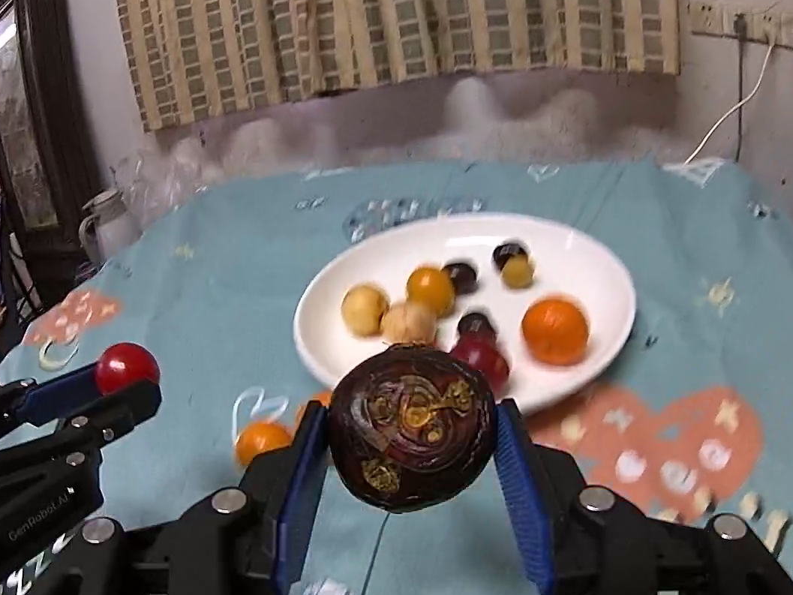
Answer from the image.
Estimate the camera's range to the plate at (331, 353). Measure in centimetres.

33.7cm

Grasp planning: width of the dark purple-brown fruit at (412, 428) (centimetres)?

4.5cm

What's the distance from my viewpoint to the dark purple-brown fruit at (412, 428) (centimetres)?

10.9cm

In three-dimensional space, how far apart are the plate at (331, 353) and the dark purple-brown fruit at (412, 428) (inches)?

9.3in

